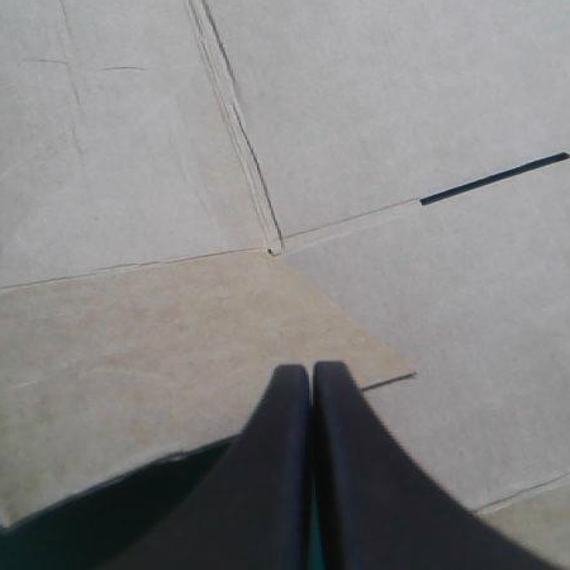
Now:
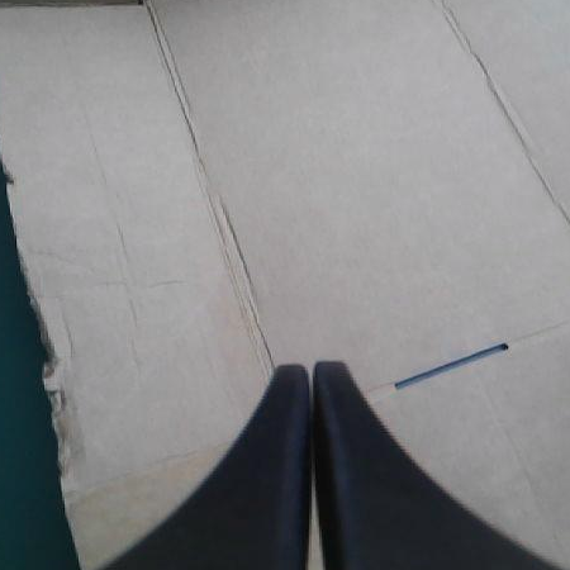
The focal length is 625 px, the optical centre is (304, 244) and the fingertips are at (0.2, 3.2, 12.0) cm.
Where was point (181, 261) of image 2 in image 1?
[143, 46]
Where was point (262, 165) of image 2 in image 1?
out of view
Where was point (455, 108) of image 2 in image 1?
out of view
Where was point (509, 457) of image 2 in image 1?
out of view
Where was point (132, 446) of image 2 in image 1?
[67, 245]
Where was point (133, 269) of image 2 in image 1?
[78, 48]
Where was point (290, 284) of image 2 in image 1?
[286, 84]
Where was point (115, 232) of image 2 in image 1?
[56, 4]
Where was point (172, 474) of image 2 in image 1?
[122, 280]
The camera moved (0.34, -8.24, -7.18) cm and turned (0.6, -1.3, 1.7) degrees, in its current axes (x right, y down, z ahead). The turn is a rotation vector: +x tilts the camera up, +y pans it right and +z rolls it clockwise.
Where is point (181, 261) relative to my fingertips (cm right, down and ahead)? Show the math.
Same point in image 1: (143, 46)
Lens distortion: small
With the camera's turn undone = (143, 46) rotated by (-0.6, 1.3, -1.7) degrees = (153, 59)
Parallax in y = 59 - 261 = -202 px
Pixels from centre = 59 - 244 = -185 px
Depth = (focal length · move down - pixels from centre · move ahead) / parallax = (625 · (-8.24) - (-185) · (-7.18)) / (-202) = (-5150 - 1328.3) / (-202) = -6478.3 / (-202) = 32.1 cm
Right of the camera = (x - centre x) · depth / focal length = (181 - 304) · 32.1 / 625 = -6.3 cm
Down from the camera = (y - centre y) · depth / focal length = (261 - 244) · 32.1 / 625 = 0.9 cm
From the fingertips = (right, down, depth) - fingertips = (-6.3, 0.9, 32.1) - (0.2, 3.2, 12.0) = (-6.5, -2.3, 20.1) cm
Is that point where the fingertips would close? no
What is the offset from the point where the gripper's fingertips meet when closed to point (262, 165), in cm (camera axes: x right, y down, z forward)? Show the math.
Same point in image 1: out of view, so can't triangulate
Depth ≈ 34.3 cm
Right of the camera = (x - centre x) · depth / focal length = (262 - 304) · 34.3 / 625 = -2.3 cm
Down from the camera = (y - centre y) · depth / focal length = (165 - 244) · 34.3 / 625 = -4.3 cm
From the fingertips = (right, down, depth) - fingertips = (-2.3, -4.3, 34.3) - (0.2, 3.2, 12.0) = (-2.5, -7.5, 22.3) cm
Is that point where the fingertips would close? no
